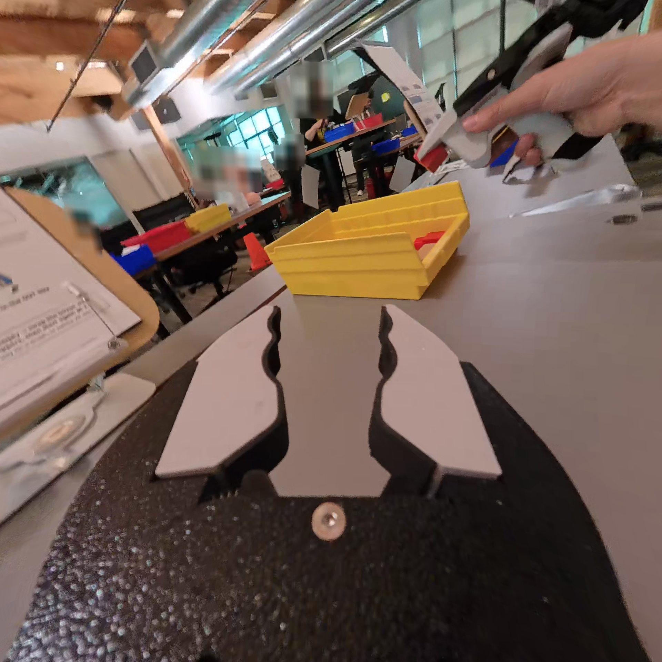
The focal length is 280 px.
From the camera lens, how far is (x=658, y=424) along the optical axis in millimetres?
181

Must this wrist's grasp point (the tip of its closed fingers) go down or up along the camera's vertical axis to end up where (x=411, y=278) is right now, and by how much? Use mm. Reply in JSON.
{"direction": "up", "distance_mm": 59}

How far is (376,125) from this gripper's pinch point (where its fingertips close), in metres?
3.756

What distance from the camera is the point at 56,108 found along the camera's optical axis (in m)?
4.907

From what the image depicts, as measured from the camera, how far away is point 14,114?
4.608 metres

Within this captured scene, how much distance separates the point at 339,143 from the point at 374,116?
0.760 meters

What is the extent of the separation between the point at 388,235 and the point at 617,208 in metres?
0.382

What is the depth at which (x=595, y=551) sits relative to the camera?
0.160 feet

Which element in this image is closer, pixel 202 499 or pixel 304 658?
pixel 304 658

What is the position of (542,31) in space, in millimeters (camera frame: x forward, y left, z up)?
(235, -179, 253)

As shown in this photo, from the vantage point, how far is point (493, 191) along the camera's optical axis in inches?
36.57

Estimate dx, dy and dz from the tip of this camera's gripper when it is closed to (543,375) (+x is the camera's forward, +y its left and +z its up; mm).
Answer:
(93, -181, -49)

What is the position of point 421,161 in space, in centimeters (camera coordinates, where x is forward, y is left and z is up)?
(33.1, -10.8, 20.3)

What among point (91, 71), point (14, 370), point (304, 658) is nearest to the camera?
point (304, 658)

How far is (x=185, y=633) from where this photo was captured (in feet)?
0.124

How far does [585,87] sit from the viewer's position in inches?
8.69

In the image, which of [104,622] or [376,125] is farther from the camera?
[376,125]

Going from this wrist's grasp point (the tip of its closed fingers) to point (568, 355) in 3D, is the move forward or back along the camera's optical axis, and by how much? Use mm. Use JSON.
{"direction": "forward", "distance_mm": 101}

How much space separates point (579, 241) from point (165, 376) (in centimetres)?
64.3

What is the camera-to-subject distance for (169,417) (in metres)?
0.072

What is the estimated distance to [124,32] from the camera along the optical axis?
424.7cm

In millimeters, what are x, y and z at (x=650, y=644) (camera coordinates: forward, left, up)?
(118, -135, -133)

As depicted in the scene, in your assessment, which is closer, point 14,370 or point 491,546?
point 491,546

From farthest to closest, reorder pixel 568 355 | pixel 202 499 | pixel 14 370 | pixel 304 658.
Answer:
pixel 14 370, pixel 568 355, pixel 202 499, pixel 304 658

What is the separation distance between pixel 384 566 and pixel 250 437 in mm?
38

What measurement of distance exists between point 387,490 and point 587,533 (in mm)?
36

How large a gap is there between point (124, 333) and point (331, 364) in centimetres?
26.3
